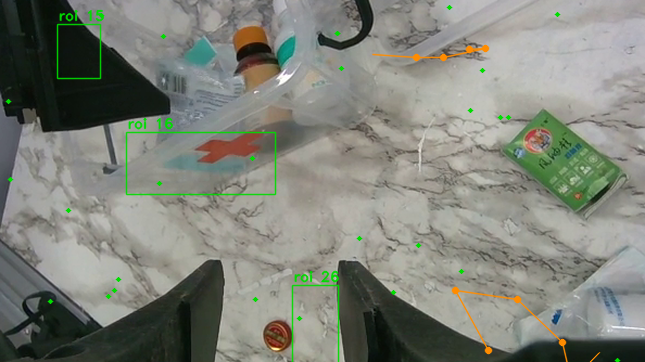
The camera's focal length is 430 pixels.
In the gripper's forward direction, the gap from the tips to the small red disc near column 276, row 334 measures 74 millimetres.
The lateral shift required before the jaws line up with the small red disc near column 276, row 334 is 12 millimetres to the left.
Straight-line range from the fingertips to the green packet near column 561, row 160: 195 millimetres.
